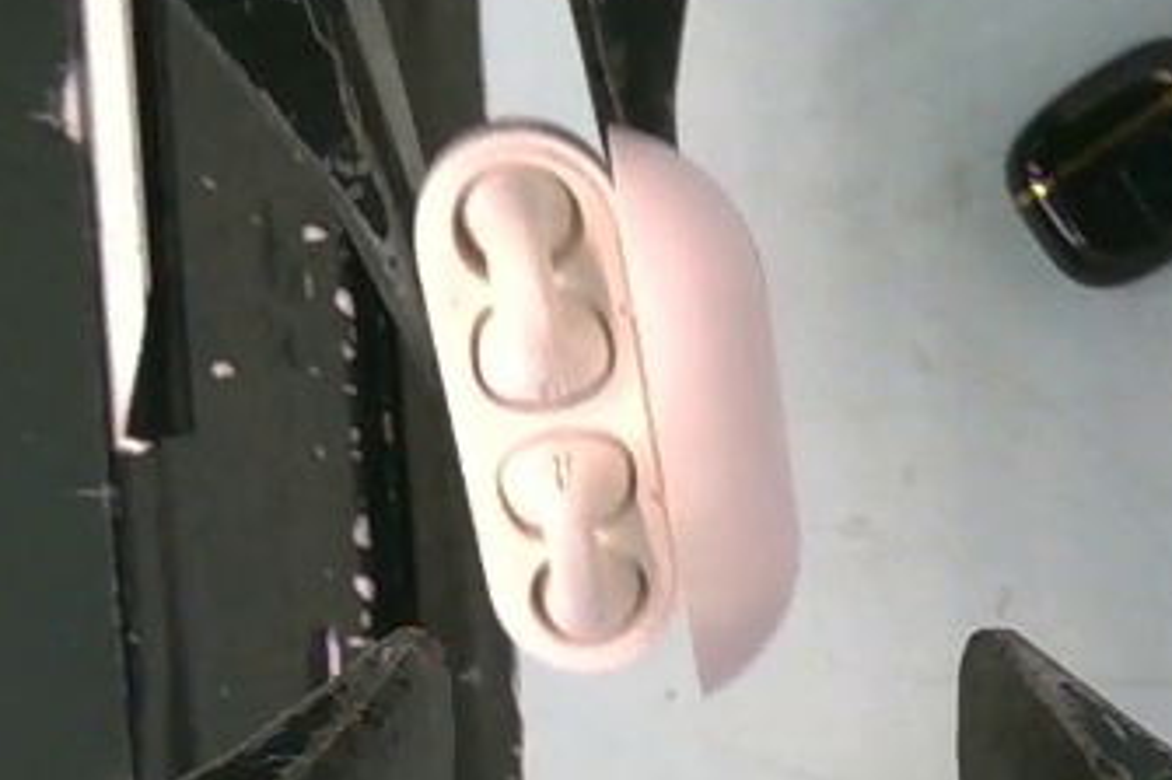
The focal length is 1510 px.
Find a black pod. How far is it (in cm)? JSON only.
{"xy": [1142, 162], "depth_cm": 31.9}
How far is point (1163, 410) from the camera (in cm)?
34.5
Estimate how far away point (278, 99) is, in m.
0.158
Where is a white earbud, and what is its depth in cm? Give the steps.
Pixel: (544, 330)
Edge pixels: (523, 168), (547, 404)
Size in pixels = sqrt((547 - 523)^2 + (404 - 168)^2) = 237 px
Real size: about 2.7 cm
Distance from the camera = focal length * real size / size in pixels = 1510 * 2.7 / 237 = 17.2 cm
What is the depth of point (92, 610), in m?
0.359
